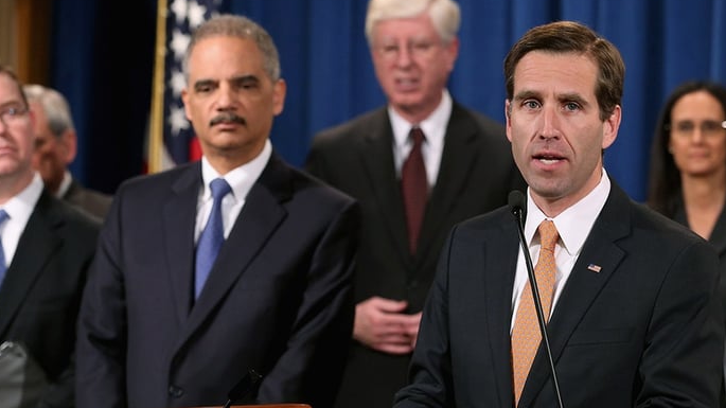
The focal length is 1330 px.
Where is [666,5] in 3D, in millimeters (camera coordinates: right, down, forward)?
(1188, -777, 5234)

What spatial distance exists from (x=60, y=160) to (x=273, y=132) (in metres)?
1.04

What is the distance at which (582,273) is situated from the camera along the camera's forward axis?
8.17 ft

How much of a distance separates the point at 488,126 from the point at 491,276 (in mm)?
1711

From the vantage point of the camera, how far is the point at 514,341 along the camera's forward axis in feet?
8.28

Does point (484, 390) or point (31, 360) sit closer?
point (484, 390)

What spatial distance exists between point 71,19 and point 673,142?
3.06m

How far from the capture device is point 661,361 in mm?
2382

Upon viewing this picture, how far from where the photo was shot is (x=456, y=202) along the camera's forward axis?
13.4 feet

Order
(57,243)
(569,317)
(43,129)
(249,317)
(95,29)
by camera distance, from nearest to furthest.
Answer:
(569,317) < (249,317) < (57,243) < (43,129) < (95,29)

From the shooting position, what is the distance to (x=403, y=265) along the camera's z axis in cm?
407

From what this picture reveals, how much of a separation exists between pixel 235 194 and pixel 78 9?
9.81 ft

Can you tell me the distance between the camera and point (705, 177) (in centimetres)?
441

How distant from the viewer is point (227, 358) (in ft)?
10.9

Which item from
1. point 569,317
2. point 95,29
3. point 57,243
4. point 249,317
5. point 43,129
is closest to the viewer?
point 569,317

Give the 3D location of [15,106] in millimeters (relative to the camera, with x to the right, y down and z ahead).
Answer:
(-1071, -300, 4101)

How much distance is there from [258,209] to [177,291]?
0.30 meters

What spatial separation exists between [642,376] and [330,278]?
1.17m

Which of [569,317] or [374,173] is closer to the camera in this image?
[569,317]

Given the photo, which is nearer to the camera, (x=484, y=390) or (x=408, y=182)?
(x=484, y=390)

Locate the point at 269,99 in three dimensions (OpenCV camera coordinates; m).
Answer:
(-0.26, -0.29, 3.69)

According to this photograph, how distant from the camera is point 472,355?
2.54 meters

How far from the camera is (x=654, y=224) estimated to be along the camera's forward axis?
8.35 feet
